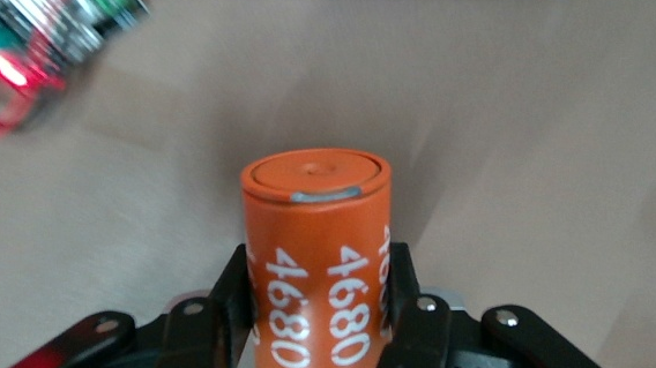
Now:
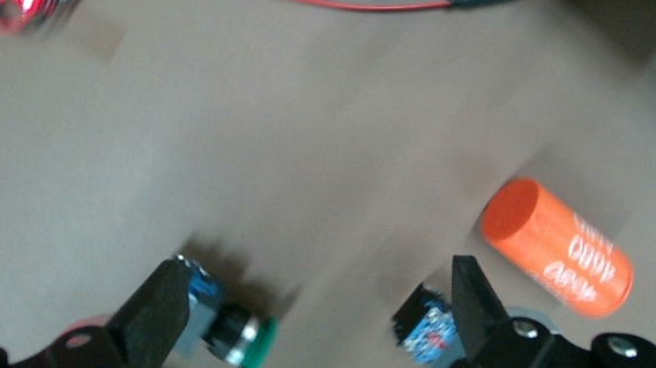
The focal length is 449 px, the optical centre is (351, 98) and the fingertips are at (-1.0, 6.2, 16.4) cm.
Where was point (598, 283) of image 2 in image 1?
out of view
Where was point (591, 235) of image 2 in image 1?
out of view
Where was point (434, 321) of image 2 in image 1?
out of view
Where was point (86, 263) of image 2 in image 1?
out of view
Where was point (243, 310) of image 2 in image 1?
out of view
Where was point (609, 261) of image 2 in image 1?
out of view
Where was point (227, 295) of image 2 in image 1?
out of view
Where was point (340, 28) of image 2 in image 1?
[513, 21]
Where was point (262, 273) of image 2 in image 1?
out of view
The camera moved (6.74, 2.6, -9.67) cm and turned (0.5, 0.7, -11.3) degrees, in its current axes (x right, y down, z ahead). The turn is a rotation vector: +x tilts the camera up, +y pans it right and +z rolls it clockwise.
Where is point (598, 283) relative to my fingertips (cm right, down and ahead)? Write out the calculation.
Same point in image 1: out of view, so can't triangulate
Depth by eye: about 25.5 cm
Right of the camera: about 14.2 cm
Down from the camera: about 10.6 cm
Offset = (right, down, depth) - fingertips = (14.2, 10.6, 25.5) - (-1.0, 6.2, 16.4) = (15.2, 4.4, 9.1) cm
If I closed now, would that point be between the fingertips? no
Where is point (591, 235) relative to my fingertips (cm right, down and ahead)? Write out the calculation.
Same point in image 1: out of view, so can't triangulate
Depth by eye: about 25.9 cm
Right of the camera: about 14.0 cm
Down from the camera: about 8.0 cm
Offset = (right, down, depth) - fingertips = (14.0, 8.0, 25.9) - (-1.0, 6.2, 16.4) = (15.0, 1.8, 9.5) cm
If I closed now, would that point be between the fingertips? no
